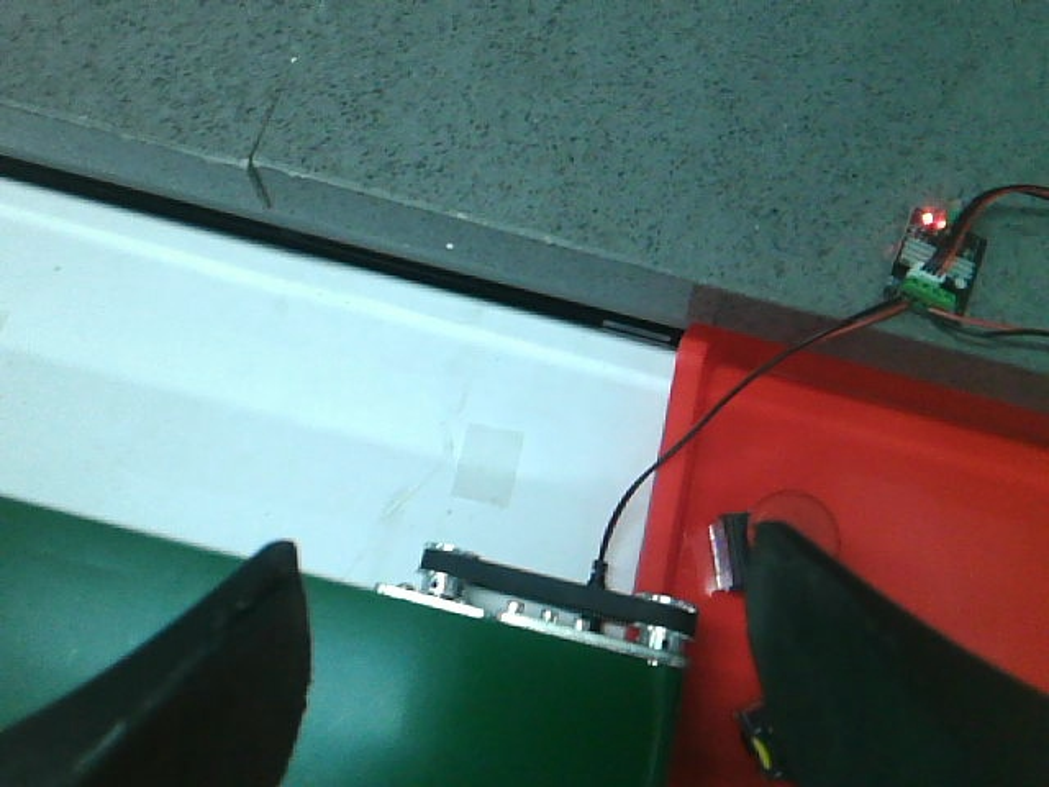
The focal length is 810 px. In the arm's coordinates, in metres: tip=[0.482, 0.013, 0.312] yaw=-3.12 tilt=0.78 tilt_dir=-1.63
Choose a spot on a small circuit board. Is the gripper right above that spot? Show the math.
Small circuit board: at (938, 263)
Where the gripper would land: (499, 683)
Error right in the image ≈ 0.188 m
Error up in the image ≈ 0.164 m
Image right, in the arm's axes = (cos(yaw), sin(yaw)) = (cos(-3.12), sin(-3.12)) = (-1.000, -0.022)
Image up, in the arm's axes = (-sin(yaw), cos(yaw)) = (0.022, -1.000)
Move = error right × image right + error up × image up = 0.188 × (-1.000, -0.022) + 0.164 × (0.022, -1.000) = (-0.184, -0.168) m
New position = tip + move = (0.482, 0.013) + (-0.184, -0.168) = (0.298, -0.155) m
Distance to move = √((-0.184)² + (-0.168)²) = 0.249 m
Lined up (within 0.02 m)? 0.249 ≥ 0.02, so no
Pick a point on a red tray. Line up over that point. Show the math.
Red tray: at (917, 445)
Where the gripper would land: (499, 683)
Error right in the image ≈ 0.224 m
Error up in the image ≈ 0.119 m
Image right, in the arm's axes = (cos(yaw), sin(yaw)) = (cos(-3.12), sin(-3.12)) = (-1.000, -0.022)
Image up, in the arm's axes = (-sin(yaw), cos(yaw)) = (0.022, -1.000)
Move = error right × image right + error up × image up = 0.224 × (-1.000, -0.022) + 0.119 × (0.022, -1.000) = (-0.221, -0.124) m
New position = tip + move = (0.482, 0.013) + (-0.221, -0.124) = (0.261, -0.111) m
Distance to move = √((-0.221)² + (-0.124)²) = 0.253 m
Lined up already (within 0.02 m)? 0.253 ≥ 0.02, so no
